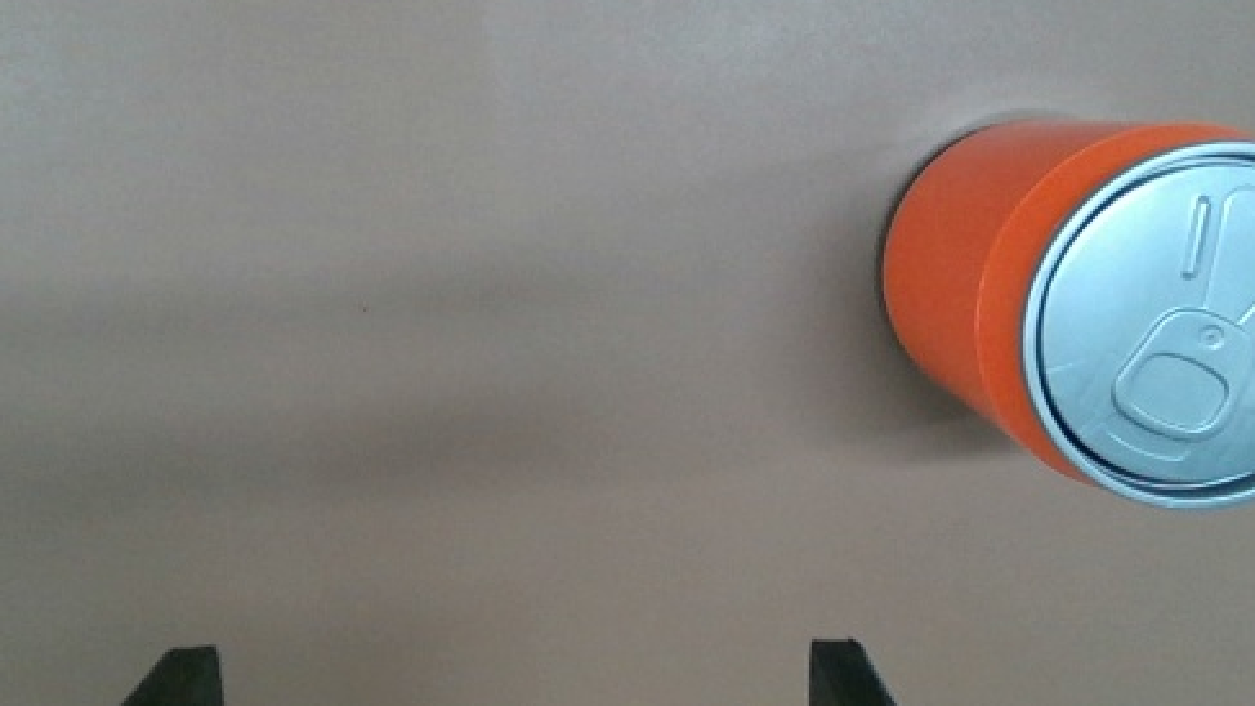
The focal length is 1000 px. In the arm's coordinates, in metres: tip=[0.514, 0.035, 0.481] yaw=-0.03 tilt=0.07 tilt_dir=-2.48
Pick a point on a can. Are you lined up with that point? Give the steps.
Can: pixel (1158, 302)
Where the gripper would land: (601, 265)
Gap right in the image ≈ 0.249 m
Gap up in the image ≈ 0.009 m (as if seen from straight overhead; perspective puts the point's pixel below the landing spot)
Image right, in the arm's axes = (cos(yaw), sin(yaw)) = (cos(-0.03), sin(-0.03)) = (1.000, -0.030)
Image up, in the arm's axes = (-sin(yaw), cos(yaw)) = (0.030, 1.000)
Move = gap right × image right + gap up × image up = 0.249 × (1.000, -0.030) + 0.009 × (0.030, 1.000) = (0.249, 0.002) m
Goal = tip + move = (0.514, 0.035) + (0.249, 0.002) = (0.763, 0.037) m
Distance to move = √(0.249² + 0.002²) = 0.249 m
Lined up (within 0.02 m)? 0.249 ≥ 0.02, so no
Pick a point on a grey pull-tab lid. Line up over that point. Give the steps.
Grey pull-tab lid: pixel (1209, 328)
Where the gripper would land: (601, 265)
Gap right in the image ≈ 0.272 m
Gap up in the image ≈ -0.002 m
Image right, in the arm's axes = (cos(yaw), sin(yaw)) = (cos(-0.03), sin(-0.03)) = (1.000, -0.030)
Image up, in the arm's axes = (-sin(yaw), cos(yaw)) = (0.030, 1.000)
Move = gap right × image right + gap up × image up = 0.272 × (1.000, -0.030) + (-0.002) × (0.030, 1.000) = (0.272, -0.010) m
Goal = tip + move = (0.514, 0.035) + (0.272, -0.010) = (0.786, 0.025) m
Distance to move = √(0.272² + (-0.010)²) = 0.272 m
Lined up before the move (within 0.02 m)? 0.272 ≥ 0.02, so no
